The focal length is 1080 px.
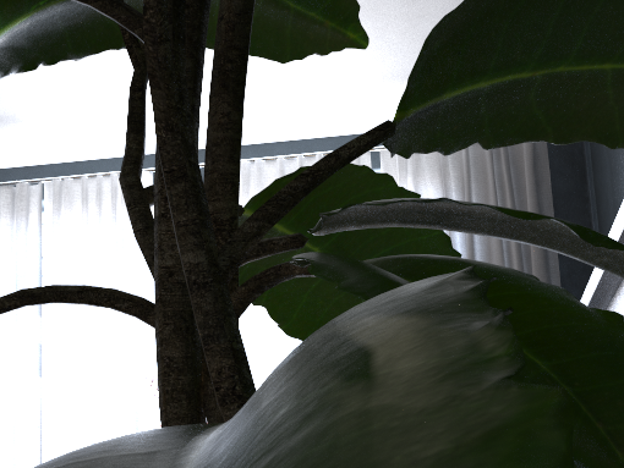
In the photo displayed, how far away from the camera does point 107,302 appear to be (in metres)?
0.40

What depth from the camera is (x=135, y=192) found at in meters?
0.46

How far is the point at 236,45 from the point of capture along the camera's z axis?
45 centimetres

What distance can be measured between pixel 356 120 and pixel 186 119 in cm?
605

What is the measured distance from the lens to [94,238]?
6.34 meters

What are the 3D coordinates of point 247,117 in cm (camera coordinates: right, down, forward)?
(-37, -66, 625)

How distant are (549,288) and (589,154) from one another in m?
5.89

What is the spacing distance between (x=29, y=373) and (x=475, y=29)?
6.14 m

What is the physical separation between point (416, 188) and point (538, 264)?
0.80 metres

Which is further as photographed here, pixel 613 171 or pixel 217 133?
pixel 613 171

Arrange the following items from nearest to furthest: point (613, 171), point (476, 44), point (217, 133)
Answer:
1. point (476, 44)
2. point (217, 133)
3. point (613, 171)

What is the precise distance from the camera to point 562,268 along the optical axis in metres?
6.04

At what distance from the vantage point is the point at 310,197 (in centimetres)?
57

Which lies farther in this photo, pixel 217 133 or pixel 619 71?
pixel 217 133

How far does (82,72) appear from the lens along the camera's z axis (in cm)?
555

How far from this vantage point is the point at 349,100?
607 centimetres

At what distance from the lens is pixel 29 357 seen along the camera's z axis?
6.25 metres

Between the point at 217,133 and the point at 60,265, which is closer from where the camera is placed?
the point at 217,133

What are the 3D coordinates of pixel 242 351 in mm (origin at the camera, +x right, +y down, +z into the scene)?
(-22, 38, 345)

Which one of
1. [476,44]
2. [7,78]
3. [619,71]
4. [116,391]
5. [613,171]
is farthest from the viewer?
[116,391]

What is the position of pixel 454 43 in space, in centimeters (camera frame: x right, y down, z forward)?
(5, -7, 38)

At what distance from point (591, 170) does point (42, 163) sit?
10.7 feet
